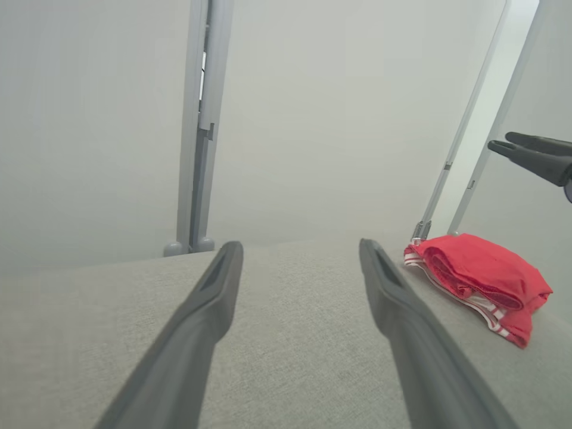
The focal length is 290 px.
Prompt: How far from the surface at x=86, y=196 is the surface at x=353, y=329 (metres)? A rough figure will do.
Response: ~0.50 m

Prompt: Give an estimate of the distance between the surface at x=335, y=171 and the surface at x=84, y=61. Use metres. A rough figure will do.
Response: ~0.59 m

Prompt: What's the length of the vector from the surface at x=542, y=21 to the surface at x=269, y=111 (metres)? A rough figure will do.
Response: ~0.93 m

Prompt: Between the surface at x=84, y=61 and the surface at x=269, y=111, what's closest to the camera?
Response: the surface at x=84, y=61

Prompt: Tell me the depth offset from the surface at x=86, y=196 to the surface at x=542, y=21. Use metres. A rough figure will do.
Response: ~0.31 m

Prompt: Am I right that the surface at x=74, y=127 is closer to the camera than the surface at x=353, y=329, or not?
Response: no

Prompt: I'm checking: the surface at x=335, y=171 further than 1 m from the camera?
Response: no

